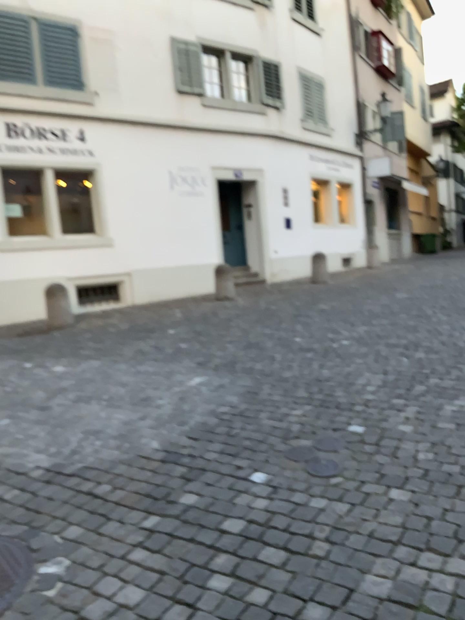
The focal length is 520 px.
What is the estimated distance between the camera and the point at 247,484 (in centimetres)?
262

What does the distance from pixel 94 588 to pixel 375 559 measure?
1.07 meters

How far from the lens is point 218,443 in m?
3.12

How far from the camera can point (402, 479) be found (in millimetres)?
2514

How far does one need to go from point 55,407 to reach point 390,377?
8.34 feet

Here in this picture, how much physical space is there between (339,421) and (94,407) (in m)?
1.82

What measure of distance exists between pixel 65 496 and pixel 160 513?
23.0 inches

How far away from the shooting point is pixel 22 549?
2305mm

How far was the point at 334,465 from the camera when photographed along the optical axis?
2.72m

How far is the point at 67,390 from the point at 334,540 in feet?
9.43

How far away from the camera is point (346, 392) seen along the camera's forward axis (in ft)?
12.2

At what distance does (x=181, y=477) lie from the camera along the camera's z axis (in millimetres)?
2756

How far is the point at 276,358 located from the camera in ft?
15.5

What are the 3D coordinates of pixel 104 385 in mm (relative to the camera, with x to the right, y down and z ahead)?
(-1071, 689, 4406)

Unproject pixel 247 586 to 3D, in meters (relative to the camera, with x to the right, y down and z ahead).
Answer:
(0.06, 1.04, 1.93)

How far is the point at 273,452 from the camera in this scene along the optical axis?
293 cm

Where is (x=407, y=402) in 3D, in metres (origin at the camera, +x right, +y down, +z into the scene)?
(1.16, 0.65, 3.45)
